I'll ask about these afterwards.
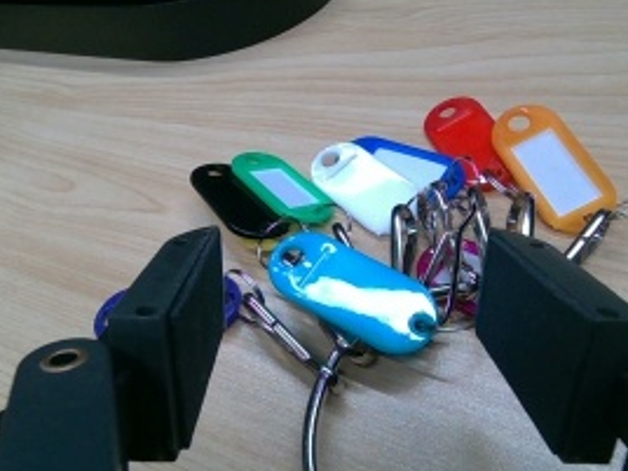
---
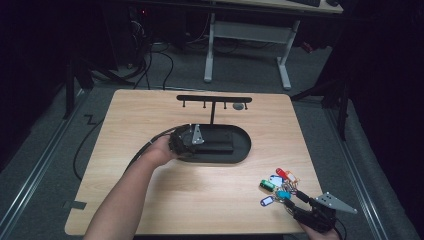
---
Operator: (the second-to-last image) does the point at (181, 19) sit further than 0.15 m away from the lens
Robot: Yes.
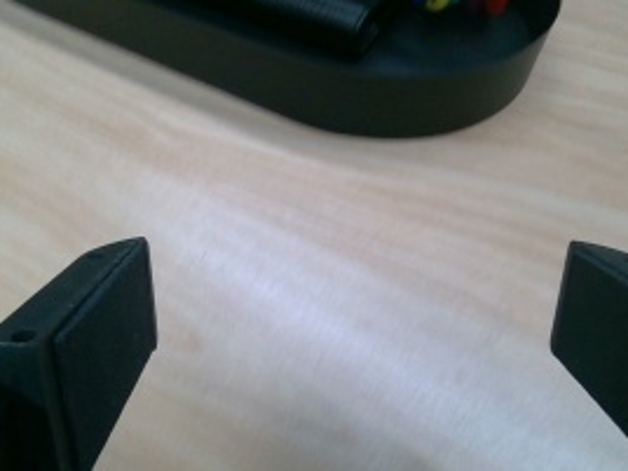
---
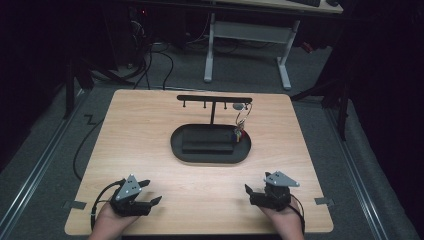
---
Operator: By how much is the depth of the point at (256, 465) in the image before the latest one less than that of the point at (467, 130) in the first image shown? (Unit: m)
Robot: 0.055 m.
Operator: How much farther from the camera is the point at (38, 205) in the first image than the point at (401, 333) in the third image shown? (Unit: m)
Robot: 0.058 m.
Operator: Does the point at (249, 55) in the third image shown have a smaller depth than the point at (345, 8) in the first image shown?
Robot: Yes.
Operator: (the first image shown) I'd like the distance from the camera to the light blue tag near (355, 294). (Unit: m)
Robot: 0.132 m.
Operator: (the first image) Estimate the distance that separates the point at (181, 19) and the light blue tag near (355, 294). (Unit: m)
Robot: 0.186 m.
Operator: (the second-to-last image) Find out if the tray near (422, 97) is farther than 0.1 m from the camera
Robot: Yes.
